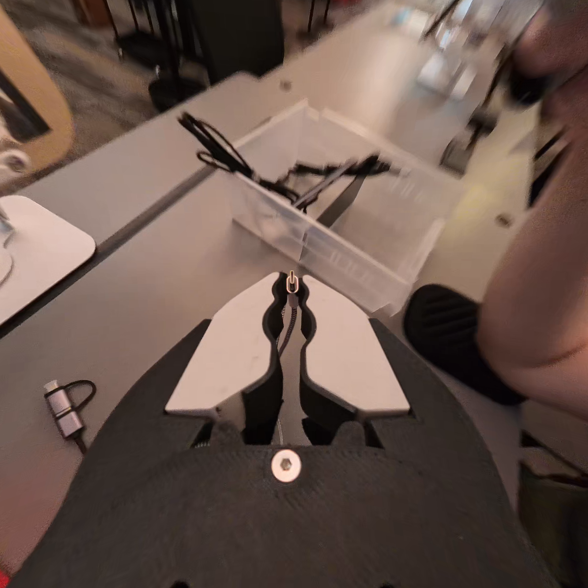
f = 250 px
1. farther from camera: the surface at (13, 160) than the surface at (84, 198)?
No
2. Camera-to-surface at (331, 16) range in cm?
284.7 centimeters
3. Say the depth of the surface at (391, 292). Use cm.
29.1 centimeters
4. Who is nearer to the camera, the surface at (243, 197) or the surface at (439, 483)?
The surface at (439, 483)
